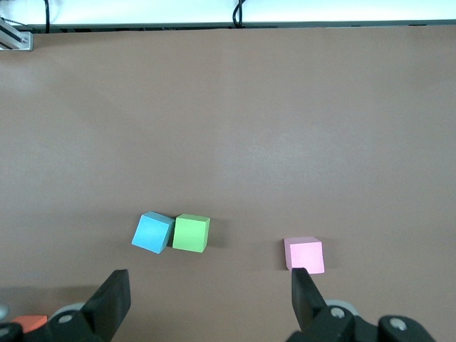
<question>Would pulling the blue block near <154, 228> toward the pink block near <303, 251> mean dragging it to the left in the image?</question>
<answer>No</answer>
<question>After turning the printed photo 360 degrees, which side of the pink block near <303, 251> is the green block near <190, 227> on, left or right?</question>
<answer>Left</answer>
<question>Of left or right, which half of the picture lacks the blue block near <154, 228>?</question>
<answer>Right</answer>
